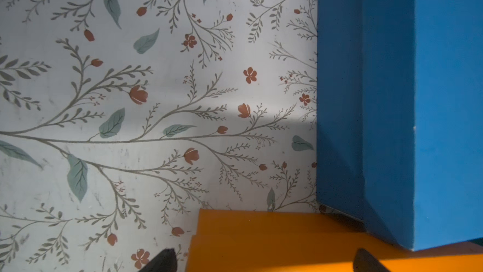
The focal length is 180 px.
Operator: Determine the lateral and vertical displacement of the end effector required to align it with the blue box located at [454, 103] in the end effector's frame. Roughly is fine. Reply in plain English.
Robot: It's 0.14 metres right and 0.06 metres up.
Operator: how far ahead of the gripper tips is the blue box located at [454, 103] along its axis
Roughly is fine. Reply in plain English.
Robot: 0.08 metres forward.
